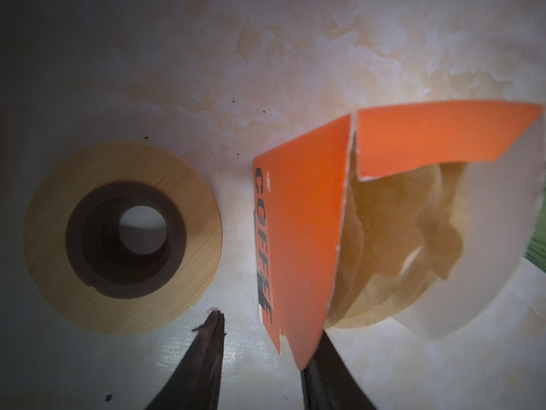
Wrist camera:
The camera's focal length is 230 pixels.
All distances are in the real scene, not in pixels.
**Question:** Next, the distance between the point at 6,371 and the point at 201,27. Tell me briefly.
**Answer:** Somewhere around 9.3 inches.

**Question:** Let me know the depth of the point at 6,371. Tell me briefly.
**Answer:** Roughly 5.4 inches.

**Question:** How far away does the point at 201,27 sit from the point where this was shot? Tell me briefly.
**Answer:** Somewhere near 5.5 inches.

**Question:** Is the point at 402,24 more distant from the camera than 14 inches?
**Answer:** no

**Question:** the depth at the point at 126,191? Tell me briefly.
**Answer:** Around 4.6 inches.

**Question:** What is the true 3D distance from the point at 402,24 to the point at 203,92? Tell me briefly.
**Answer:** About 6.1 inches apart.

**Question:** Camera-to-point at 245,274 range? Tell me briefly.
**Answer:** Roughly 6.4 inches from the viewpoint.

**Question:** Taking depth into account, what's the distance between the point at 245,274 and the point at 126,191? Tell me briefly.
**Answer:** It's about 3.6 inches.

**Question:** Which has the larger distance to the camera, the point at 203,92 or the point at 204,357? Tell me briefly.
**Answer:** The point at 203,92, I'd say.

